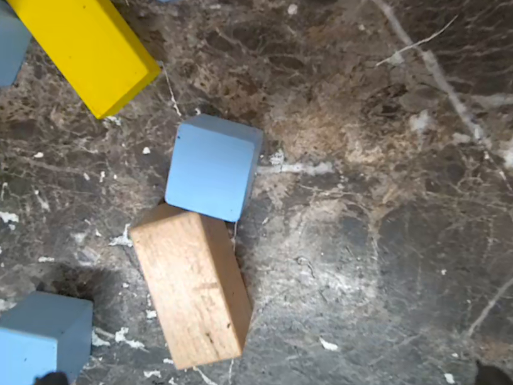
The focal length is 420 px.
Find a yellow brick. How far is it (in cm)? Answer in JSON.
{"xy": [74, 21], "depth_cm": 16.7}
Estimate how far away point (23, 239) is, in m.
0.203
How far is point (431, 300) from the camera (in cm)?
19.0
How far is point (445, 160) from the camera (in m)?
0.179
